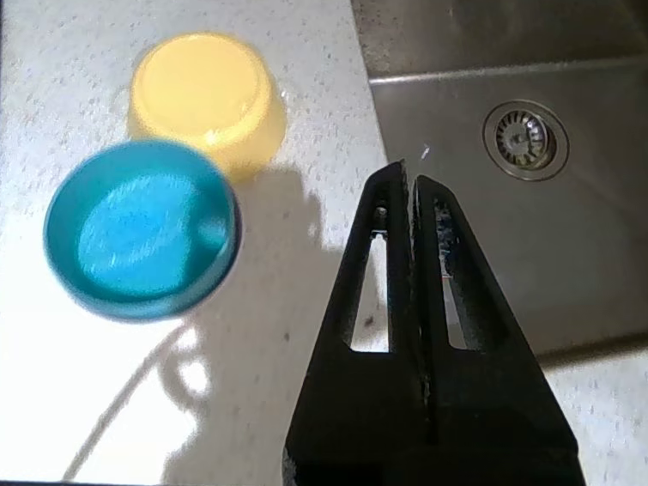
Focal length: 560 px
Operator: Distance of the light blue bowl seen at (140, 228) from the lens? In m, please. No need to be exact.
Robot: The estimated depth of the light blue bowl seen at (140, 228) from the camera is 0.38 m.
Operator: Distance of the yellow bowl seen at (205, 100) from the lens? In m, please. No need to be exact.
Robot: The estimated depth of the yellow bowl seen at (205, 100) from the camera is 0.39 m.
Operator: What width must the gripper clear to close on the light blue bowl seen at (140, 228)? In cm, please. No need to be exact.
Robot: The light blue bowl seen at (140, 228) measures 11 cm across.
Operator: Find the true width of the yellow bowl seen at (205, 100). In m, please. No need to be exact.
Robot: The real width of the yellow bowl seen at (205, 100) is roughly 0.11 m.
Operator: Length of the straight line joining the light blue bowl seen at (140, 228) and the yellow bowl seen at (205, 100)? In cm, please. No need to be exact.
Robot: Measured point to point, the light blue bowl seen at (140, 228) and the yellow bowl seen at (205, 100) are 10 cm apart.
